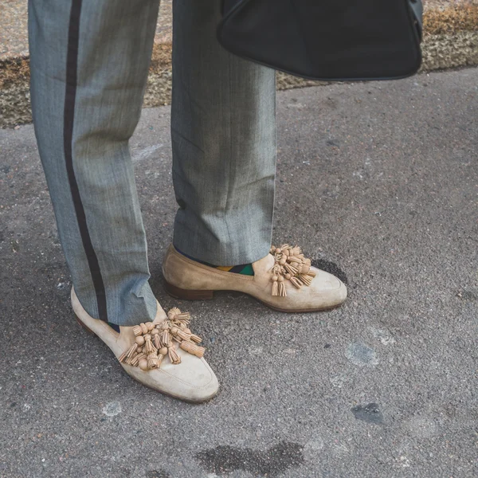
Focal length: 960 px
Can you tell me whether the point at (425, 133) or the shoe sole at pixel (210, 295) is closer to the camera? That's the shoe sole at pixel (210, 295).
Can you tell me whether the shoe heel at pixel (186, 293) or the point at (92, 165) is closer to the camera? That's the point at (92, 165).
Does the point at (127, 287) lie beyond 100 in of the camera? No
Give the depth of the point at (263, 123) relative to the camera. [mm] That's 1369 mm.
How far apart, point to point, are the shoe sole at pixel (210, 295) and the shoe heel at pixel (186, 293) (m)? I get 0.038 m.
